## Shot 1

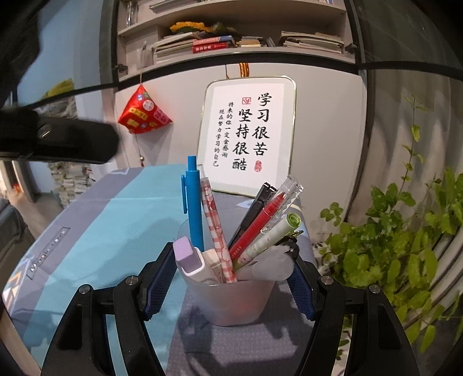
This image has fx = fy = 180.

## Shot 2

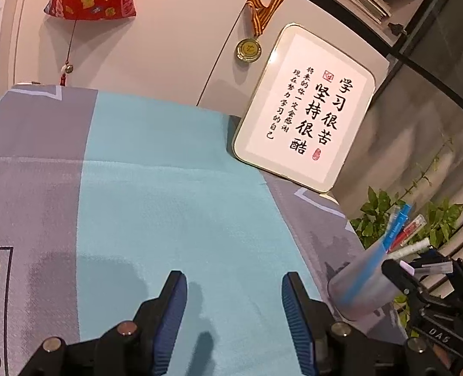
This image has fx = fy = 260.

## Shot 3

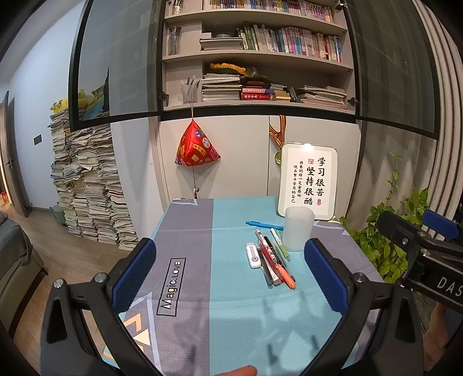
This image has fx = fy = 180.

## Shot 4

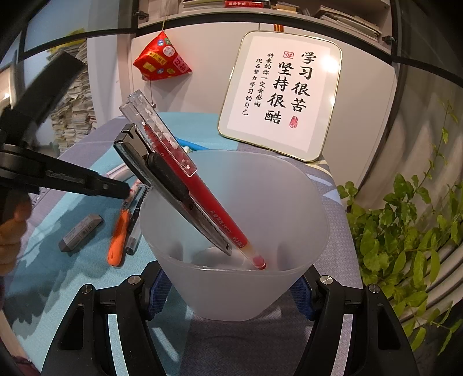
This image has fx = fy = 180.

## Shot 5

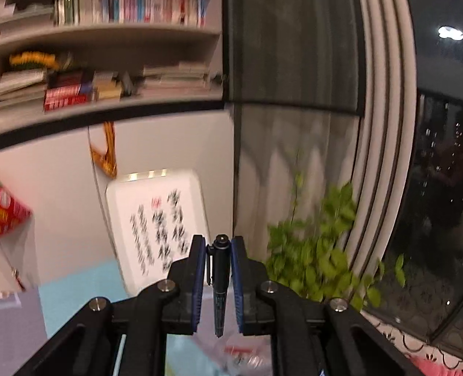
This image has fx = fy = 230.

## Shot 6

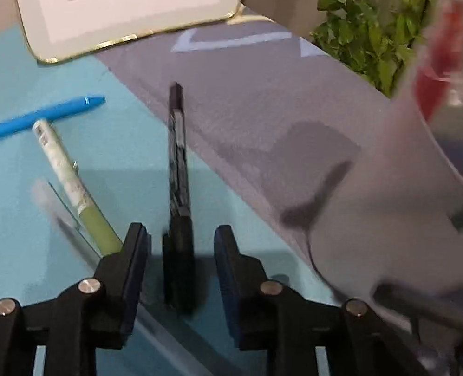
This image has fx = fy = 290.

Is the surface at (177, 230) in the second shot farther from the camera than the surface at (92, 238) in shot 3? No.
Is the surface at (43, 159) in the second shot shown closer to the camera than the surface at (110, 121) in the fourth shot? Yes.
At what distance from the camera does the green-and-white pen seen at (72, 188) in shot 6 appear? Around 13.4 cm.
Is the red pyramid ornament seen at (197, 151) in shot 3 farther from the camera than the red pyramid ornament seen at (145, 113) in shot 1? Yes.
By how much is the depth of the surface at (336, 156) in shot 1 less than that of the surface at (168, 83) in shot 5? 15.0 cm.
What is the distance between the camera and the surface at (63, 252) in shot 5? Around 55.5 cm.
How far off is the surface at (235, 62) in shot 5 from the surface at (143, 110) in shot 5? Around 39.7 cm.
